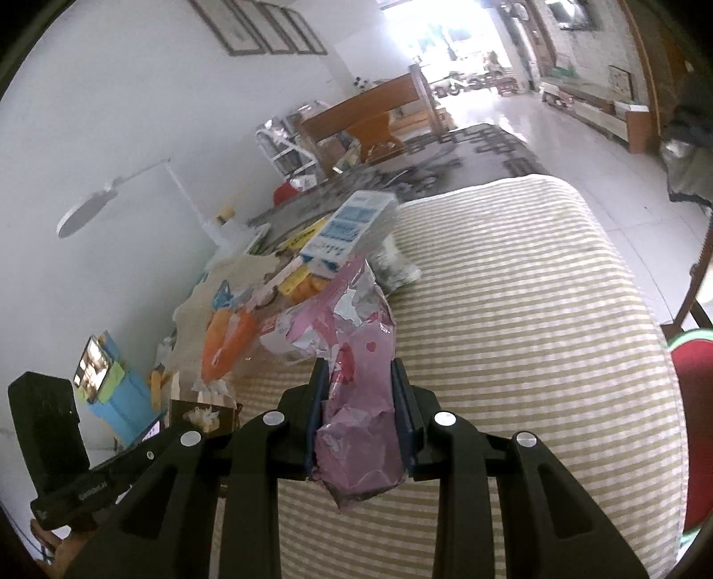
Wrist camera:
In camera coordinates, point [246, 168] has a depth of 100.2 centimeters.
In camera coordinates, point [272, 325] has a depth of 26.0 centimeters.
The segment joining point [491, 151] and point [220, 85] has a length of 124.6 centimeters.
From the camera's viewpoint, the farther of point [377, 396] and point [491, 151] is point [491, 151].
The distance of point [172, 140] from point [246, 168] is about 37.2 centimeters.
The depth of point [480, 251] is 27.5 centimeters.
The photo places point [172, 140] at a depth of 67.6 centimeters.
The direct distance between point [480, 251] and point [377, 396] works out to 23.1 centimeters.
